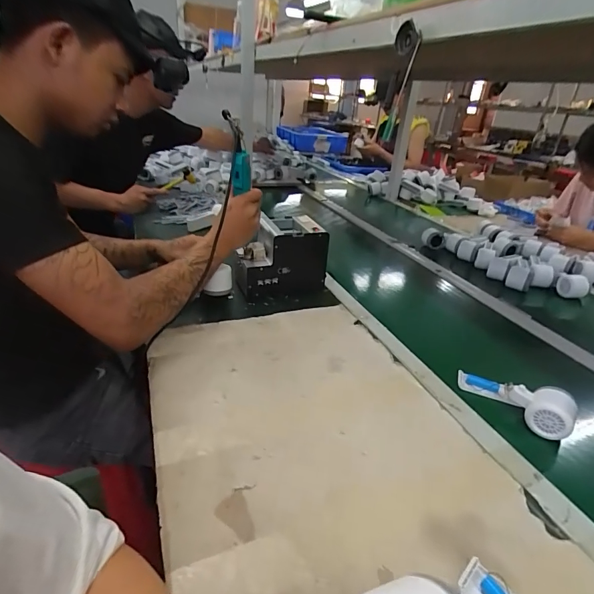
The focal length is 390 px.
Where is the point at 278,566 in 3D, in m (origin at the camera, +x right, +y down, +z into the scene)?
(-0.018, 0.257, 0.368)

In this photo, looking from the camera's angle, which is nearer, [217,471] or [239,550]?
[239,550]

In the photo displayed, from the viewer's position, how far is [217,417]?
53.9cm

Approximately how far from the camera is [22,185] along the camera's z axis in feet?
2.118

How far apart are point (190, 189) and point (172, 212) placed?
14.12 inches

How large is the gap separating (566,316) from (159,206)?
1314mm

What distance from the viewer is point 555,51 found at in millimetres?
910

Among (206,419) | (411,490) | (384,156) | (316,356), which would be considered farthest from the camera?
(384,156)

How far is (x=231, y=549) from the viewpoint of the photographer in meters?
0.381

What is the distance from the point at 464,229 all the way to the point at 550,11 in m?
1.073

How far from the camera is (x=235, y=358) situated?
0.672 meters

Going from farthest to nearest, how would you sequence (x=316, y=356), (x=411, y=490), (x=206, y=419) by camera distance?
(x=316, y=356)
(x=206, y=419)
(x=411, y=490)

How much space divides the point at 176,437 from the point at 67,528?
8.87 inches

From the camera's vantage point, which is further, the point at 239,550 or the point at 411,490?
the point at 411,490

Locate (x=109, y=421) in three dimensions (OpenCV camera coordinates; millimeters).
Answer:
(-350, 232, 721)

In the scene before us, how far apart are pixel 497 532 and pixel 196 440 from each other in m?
0.364

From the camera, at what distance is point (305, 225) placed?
89.2 centimetres

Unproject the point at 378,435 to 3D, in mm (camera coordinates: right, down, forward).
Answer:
(113, 193, 538)

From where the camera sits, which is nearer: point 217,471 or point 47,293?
point 217,471

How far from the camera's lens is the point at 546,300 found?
1018 mm

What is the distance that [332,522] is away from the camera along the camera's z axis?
0.416 metres

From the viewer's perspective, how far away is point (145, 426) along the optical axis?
736mm

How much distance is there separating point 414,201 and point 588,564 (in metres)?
1.606
